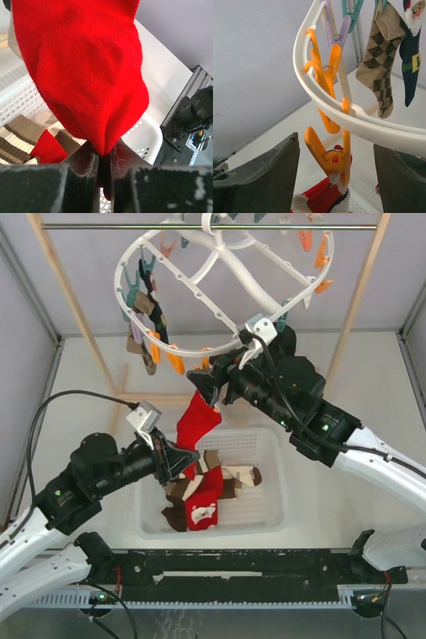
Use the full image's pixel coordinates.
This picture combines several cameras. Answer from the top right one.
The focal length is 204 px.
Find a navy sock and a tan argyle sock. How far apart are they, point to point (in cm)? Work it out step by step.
Navy sock: at (411, 52), depth ≈ 35.7 cm
Tan argyle sock: at (380, 56), depth ≈ 35.9 cm
Difference across the image ≈ 5.4 cm
Depth difference = 35.9 - 35.7 = 0.2 cm
Total distance = √(difference across the image² + depth difference²) = √(5.4² + 0.2²) = 5.4 cm
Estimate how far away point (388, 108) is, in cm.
48.2
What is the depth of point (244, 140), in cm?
76.1
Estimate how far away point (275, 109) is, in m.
0.78
